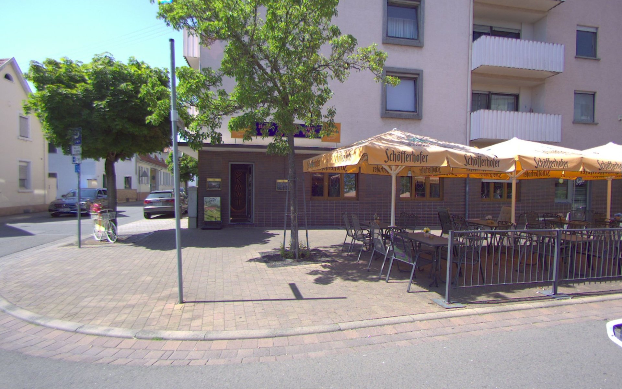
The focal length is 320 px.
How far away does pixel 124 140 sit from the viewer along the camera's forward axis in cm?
860

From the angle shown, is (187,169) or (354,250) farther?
(187,169)

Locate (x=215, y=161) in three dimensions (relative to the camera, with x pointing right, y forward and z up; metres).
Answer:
(-3.56, 11.58, 1.25)

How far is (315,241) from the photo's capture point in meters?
8.75

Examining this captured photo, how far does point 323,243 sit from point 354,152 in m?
4.13

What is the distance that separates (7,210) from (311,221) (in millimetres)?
16472

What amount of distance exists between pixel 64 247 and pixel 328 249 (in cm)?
662

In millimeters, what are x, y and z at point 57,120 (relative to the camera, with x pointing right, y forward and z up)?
(-6443, 8046, 1847)

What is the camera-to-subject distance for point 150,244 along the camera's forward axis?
8214mm

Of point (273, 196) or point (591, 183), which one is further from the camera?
point (591, 183)

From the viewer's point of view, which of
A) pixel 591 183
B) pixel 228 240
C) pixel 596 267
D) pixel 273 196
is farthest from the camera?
pixel 591 183

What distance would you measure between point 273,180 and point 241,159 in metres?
1.40

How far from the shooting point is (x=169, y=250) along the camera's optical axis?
736 cm

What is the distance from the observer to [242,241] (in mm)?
8704

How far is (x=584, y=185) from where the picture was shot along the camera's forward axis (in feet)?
48.7

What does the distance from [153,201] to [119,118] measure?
8769mm

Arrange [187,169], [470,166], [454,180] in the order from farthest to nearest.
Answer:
[187,169] > [454,180] > [470,166]

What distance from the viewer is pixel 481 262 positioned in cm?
686

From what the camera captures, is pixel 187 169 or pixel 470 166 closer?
pixel 470 166

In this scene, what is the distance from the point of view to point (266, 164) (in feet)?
39.2

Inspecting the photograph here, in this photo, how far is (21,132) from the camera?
17.7 m

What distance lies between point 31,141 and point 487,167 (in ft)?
76.9

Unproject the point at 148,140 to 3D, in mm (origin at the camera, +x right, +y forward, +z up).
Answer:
(-4912, 9481, 1618)
